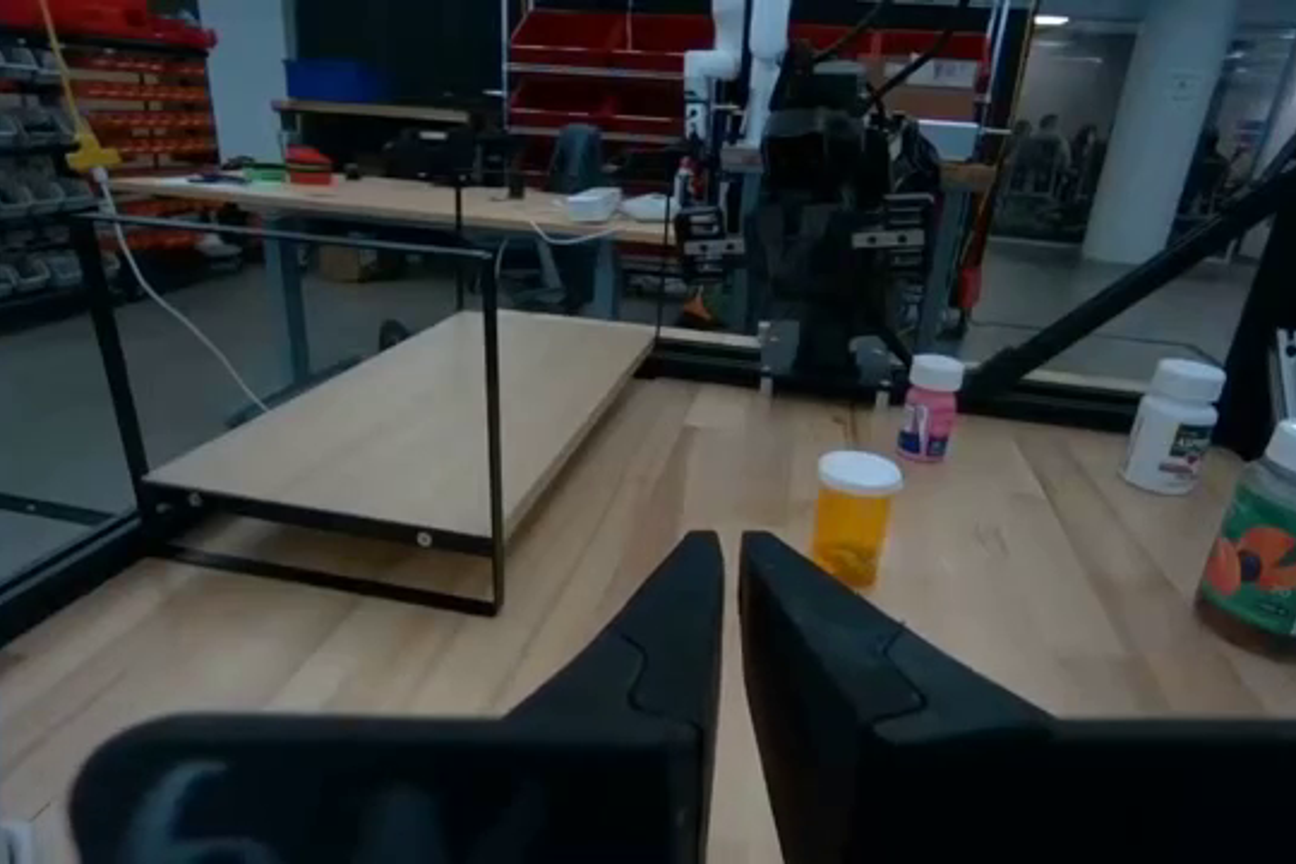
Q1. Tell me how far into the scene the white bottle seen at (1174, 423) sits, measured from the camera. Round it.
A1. approx. 0.57 m

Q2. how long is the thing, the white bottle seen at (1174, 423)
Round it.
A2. approx. 0.10 m

